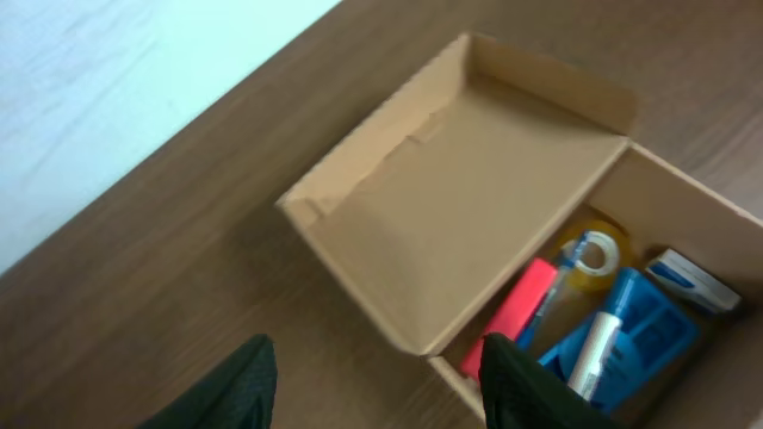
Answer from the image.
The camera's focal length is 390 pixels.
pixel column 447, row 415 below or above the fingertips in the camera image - Below.
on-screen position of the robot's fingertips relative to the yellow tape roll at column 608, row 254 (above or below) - Below.
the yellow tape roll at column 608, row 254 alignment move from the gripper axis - Right: 181 millimeters, down: 91 millimeters.
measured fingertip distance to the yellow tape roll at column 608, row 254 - 280 millimeters.
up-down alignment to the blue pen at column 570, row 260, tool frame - Down: 92 millimeters.
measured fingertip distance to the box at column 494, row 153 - 216 millimeters.
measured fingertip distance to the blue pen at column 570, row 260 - 255 millimeters.
